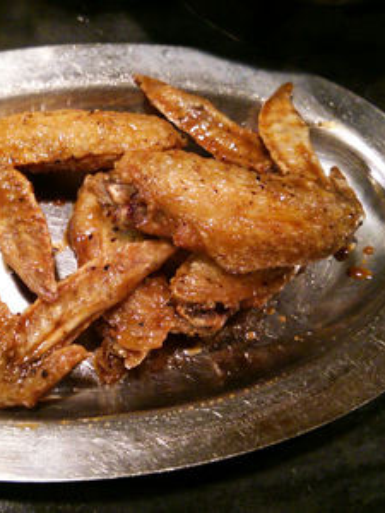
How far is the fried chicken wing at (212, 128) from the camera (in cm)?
27.7
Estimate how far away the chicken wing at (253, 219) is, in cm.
21.9
